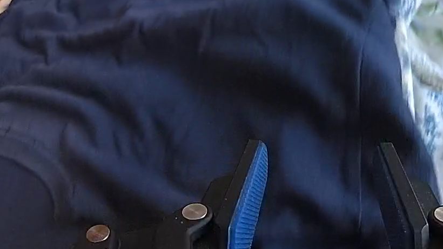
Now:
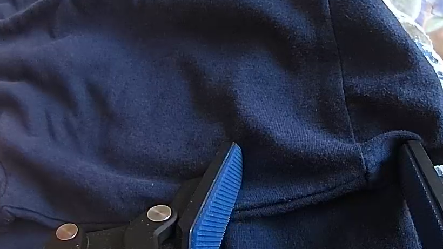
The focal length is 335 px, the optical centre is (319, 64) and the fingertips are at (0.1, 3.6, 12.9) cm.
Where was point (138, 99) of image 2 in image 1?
[199, 139]
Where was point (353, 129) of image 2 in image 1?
[361, 190]
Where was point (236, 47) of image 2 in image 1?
[282, 110]
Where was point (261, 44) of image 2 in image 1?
[303, 114]
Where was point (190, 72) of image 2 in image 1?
[243, 123]
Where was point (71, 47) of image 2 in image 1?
[139, 80]
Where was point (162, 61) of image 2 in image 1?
[221, 108]
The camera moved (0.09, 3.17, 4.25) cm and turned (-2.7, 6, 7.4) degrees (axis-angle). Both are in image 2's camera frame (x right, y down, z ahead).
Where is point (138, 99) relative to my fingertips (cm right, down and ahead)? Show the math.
Match in image 1: (199, 139)
Lens distortion: too large to triangulate
Depth ≈ 13.6 cm
Right of the camera ≈ -8.2 cm
Down from the camera ≈ 1.6 cm
From the fingertips = (right, down, depth) − fingertips = (-8.2, 1.6, 13.6) − (0.1, 3.6, 12.9) = (-8.3, -2.0, 0.7) cm
If I closed now, would that point be between the fingertips? no
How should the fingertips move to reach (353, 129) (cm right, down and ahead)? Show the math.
Match in image 1: (361, 190)
Lens distortion: too large to triangulate
Depth ≈ 11.4 cm
Right of the camera = (x − centre x) × depth / focal length = (353 − 319) × 11.4 / 335 = 1.2 cm
Down from the camera = (y − centre y) × depth / focal length = (129 − 64) × 11.4 / 335 = 2.2 cm
From the fingertips = (right, down, depth) − fingertips = (1.2, 2.2, 11.4) − (0.1, 3.6, 12.9) = (1.1, -1.4, -1.5) cm
If I closed now, would that point be between the fingertips? maybe
